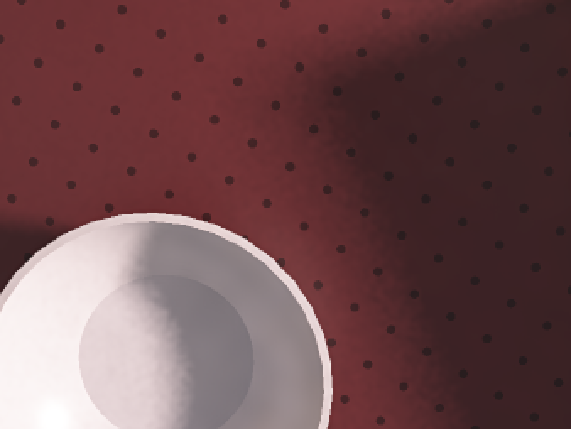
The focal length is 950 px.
Query: Compute the depth of the bowl at pixel [154, 382] in camera coordinates.
1: 603 mm 2: 368 mm
Result: 2
Query: What distance is there between point [358, 29] and the bowl at pixel [154, 382]?
1: 107 mm 2: 155 mm
Result: 2
Query: What's the depth of point [546, 254] in this frame?
1: 704 mm 2: 360 mm
Result: 2
Query: What's the z-distance of point [210, 269] from the camera?
1: 741 mm 2: 354 mm 3: 512 mm
Result: 2
Query: What's the distance to point [272, 21] from the camera position?
1: 346 mm 2: 205 mm
Result: 1
Query: What is the distance between the camera and point [203, 147]?
1: 196 mm 2: 355 mm
Result: 2
Query: Let me know the depth of point [228, 134].
1: 178 mm 2: 354 mm 3: 89 mm 4: 705 mm
Result: 2
